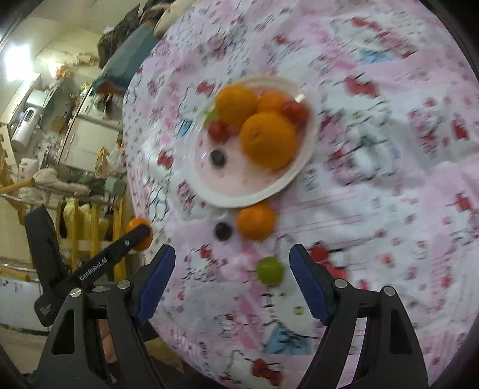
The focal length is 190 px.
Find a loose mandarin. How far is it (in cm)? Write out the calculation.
Location: (256, 220)
Edges: (237, 230), (276, 216)
Apparent size = √((276 − 237)² + (230 − 216)²) = 41 px
Actual size ≈ 4.4 cm
Depth = focal length × actual size ÷ apparent size = 190 × 4.4 ÷ 41 = 20.4 cm
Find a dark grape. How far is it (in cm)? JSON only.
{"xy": [217, 157], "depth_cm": 25.0}
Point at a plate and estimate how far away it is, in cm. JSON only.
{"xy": [227, 194], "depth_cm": 23.1}
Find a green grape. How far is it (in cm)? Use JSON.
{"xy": [270, 270], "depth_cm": 17.4}
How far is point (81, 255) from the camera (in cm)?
126.5
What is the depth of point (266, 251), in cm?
19.9
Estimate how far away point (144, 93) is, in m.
0.388
